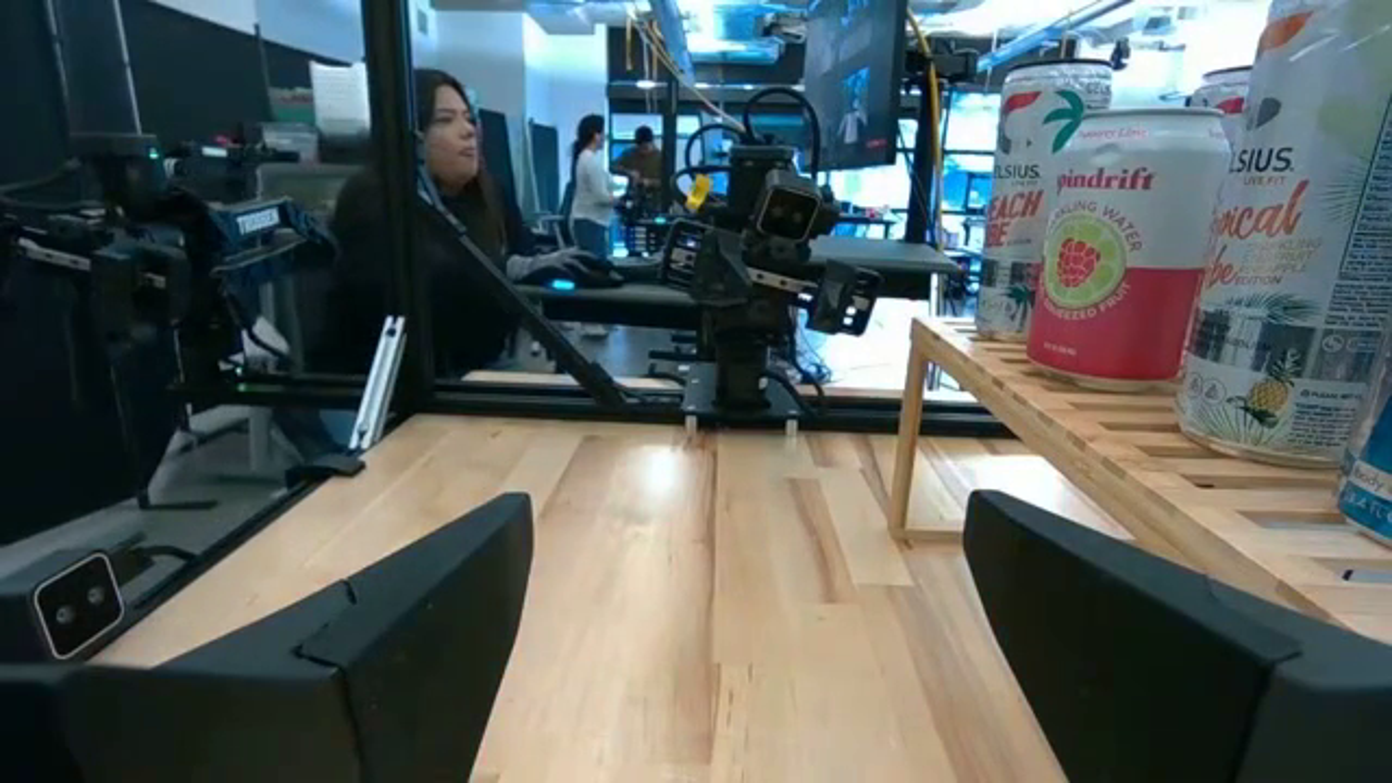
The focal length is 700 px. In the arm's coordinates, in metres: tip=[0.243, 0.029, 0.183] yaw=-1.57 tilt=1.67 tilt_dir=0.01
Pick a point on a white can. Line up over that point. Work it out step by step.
White can: at (1142, 162)
Spot straight below the gripper: below the picture
Gap right in the picture ≈ 0.174 m
Gap up in the picture ≈ 0.207 m
Picture right, in the arm's axes = (cos(yaw), sin(yaw)) = (cos(-1.57), sin(-1.57)) = (0.001, -1.000)
Picture up, in the arm's axes = (-sin(yaw), cos(yaw)) = (1.000, 0.001)
Move = gap right * picture right + gap up * picture up = 0.174 * (0.001, -1.000) + 0.207 * (1.000, 0.001) = (0.207, -0.174) m
Goal = tip + move = (0.243, 0.029) + (0.207, -0.174) = (0.450, -0.145) m
Length of the move = sqrt(0.207^2 + (-0.174)^2) = 0.270 m
Lined up already (within 0.02 m)? 0.270 >= 0.02, so no
